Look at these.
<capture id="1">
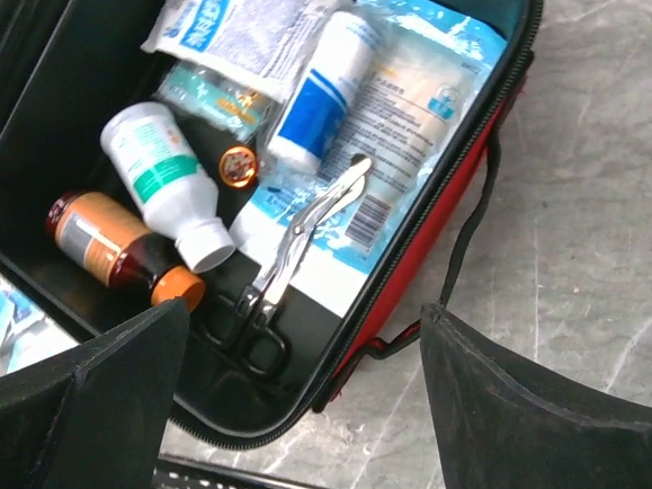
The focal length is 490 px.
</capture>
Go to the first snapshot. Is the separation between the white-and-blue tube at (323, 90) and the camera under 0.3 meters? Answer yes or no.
yes
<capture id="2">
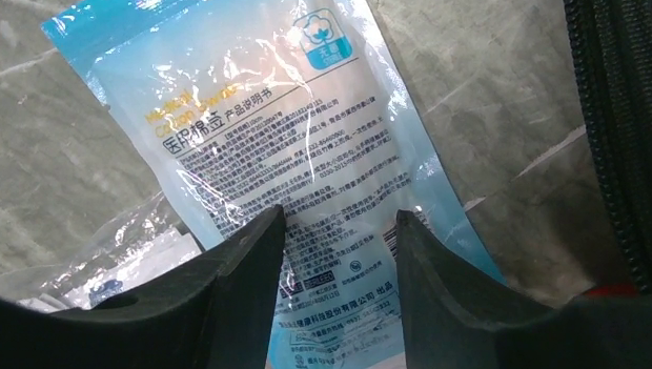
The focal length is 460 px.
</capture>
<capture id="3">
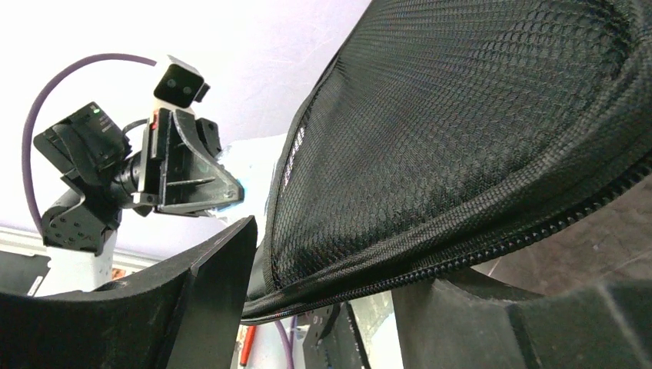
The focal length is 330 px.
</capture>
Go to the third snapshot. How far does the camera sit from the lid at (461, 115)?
Roughly 0.099 meters from the viewpoint.
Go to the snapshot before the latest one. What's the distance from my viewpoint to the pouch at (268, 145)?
That's 0.148 meters.
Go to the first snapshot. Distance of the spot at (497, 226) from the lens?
It's 0.275 meters away.
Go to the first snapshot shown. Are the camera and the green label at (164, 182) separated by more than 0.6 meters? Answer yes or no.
no
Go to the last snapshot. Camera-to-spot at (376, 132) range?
It's roughly 0.141 meters from the lens.
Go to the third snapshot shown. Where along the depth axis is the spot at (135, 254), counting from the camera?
Maybe 0.769 meters.
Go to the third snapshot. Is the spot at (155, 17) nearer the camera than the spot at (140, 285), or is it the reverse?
It looks like the spot at (140, 285) is nearer.
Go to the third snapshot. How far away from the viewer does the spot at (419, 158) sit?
The camera is 0.105 meters from the spot at (419, 158).
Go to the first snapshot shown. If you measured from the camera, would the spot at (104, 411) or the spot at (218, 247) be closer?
The spot at (104, 411) is in front.
